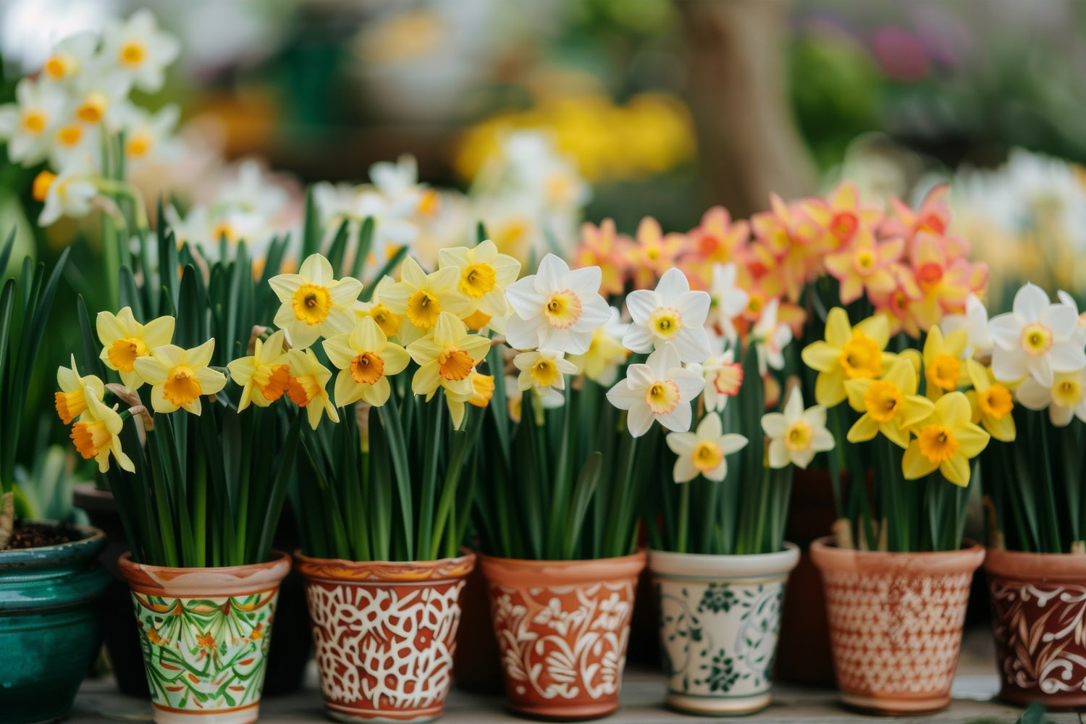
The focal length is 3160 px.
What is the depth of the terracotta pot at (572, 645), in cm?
233.0
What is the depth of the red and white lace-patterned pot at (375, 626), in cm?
230.4
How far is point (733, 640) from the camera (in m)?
2.35
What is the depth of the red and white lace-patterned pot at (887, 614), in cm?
234.9
